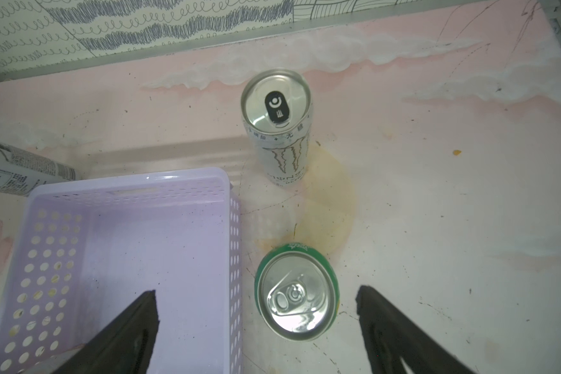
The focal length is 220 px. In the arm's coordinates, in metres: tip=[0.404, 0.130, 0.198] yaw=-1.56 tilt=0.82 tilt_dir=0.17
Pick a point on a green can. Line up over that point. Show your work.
Green can: at (297, 292)
Spot straight below the gripper: (272, 284)
Offset right in the image ≈ 0.019 m
Offset up in the image ≈ -0.004 m
Image right, in the arm's axes = (cos(yaw), sin(yaw)) = (cos(-1.56), sin(-1.56)) = (0.011, -1.000)
Image up, in the arm's axes = (-sin(yaw), cos(yaw)) = (1.000, 0.011)
Move = offset right × image right + offset up × image up = 0.019 × (0.011, -1.000) + (-0.004) × (1.000, 0.011) = (-0.004, -0.019) m
New position = tip + move = (0.404, 0.130) + (-0.004, -0.019) = (0.400, 0.111) m
Distance to move = √((-0.004)² + (-0.019)²) = 0.019 m
Lined up to begin with (within 0.02 m)? 0.019 < 0.02, so yes
